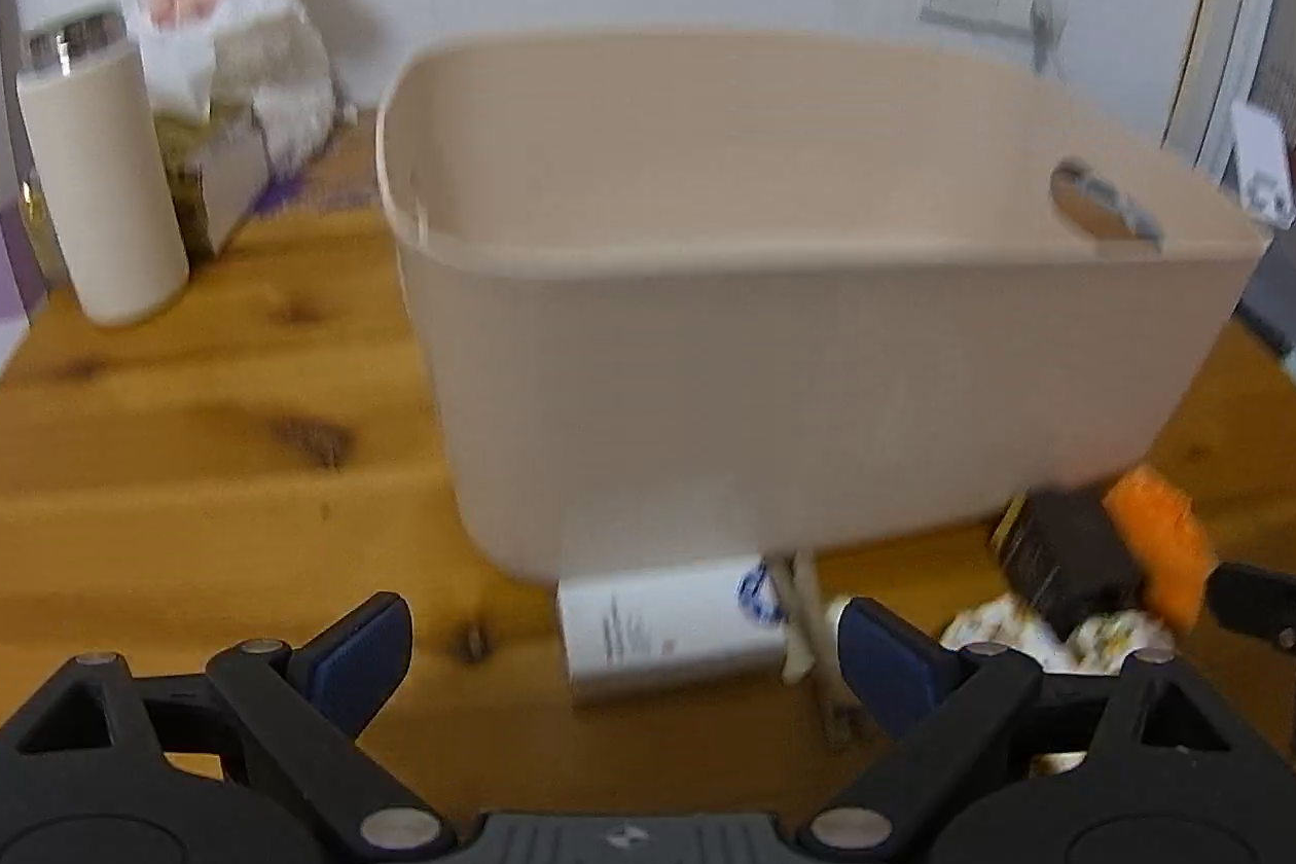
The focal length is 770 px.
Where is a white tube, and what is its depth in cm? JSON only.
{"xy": [669, 641], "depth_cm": 19.9}
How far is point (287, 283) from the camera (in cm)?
35.8
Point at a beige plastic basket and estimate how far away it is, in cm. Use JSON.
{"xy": [813, 327], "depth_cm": 16.0}
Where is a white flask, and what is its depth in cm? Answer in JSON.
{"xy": [103, 163], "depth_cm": 27.8}
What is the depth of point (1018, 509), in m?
0.228
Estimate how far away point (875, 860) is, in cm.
5.6
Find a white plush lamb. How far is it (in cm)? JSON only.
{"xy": [237, 8], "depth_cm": 38.3}
